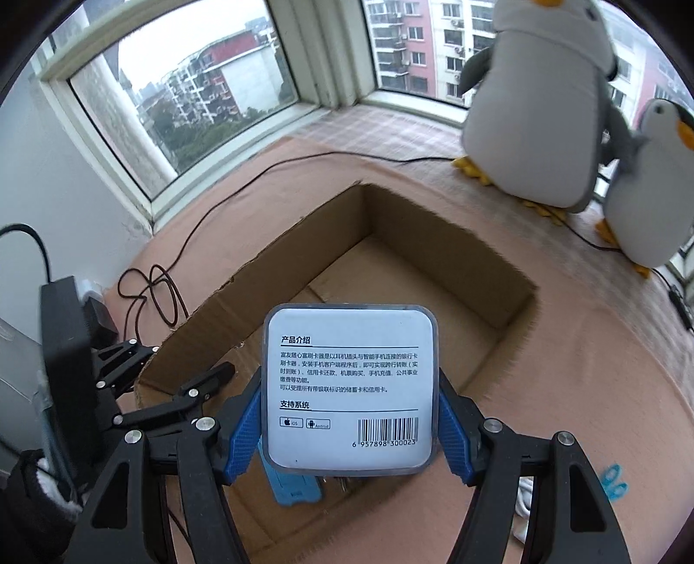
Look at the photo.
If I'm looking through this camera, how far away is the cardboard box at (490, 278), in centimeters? 16.4 cm
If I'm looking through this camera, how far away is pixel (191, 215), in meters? 0.346 m
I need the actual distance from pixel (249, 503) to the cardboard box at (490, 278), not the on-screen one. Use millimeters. 245 mm
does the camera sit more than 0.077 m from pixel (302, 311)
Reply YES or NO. YES
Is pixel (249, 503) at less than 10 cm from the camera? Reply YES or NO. NO
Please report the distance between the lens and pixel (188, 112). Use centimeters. 31.0 cm
